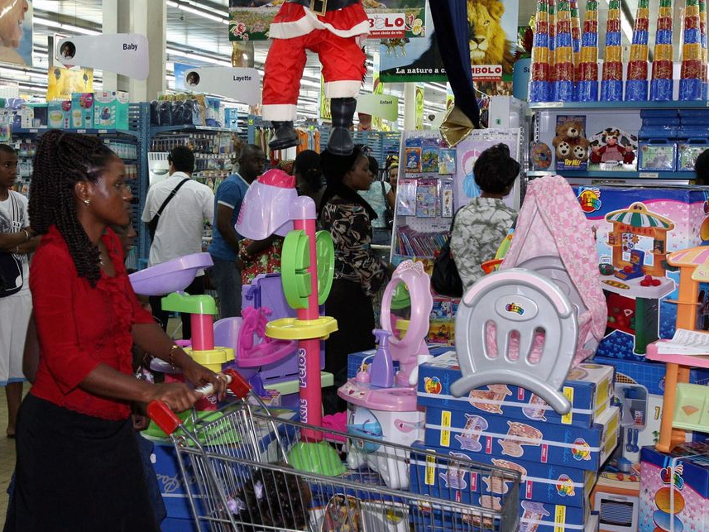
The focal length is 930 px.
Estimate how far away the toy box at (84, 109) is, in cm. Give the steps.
Edge pixels: (82, 92), (81, 129)
True size ≈ 33.2 cm
Size in the image = √((82 − 81)² + (129 − 92)²) = 37 px
Depth = focal length × true size / size in the image = 930 × 33.2 / 37 = 834.5 cm
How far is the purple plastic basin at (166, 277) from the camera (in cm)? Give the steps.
Edge pixels: (133, 289), (213, 263)
True size ≈ 29.9 cm
Size in the image = √((213 − 133)² + (289 − 263)²) = 84 px
Depth = focal length × true size / size in the image = 930 × 29.9 / 84 = 331.0 cm
